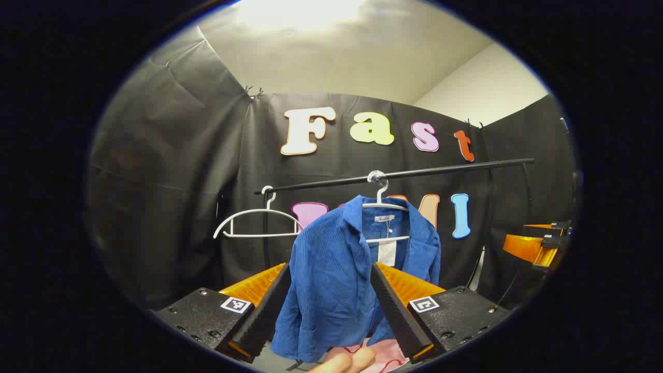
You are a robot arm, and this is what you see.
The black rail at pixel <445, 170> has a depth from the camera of 320 mm.
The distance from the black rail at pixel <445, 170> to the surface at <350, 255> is 307 mm.
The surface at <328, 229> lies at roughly 324 mm from the camera.
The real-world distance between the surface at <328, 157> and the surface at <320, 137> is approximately 125 mm.
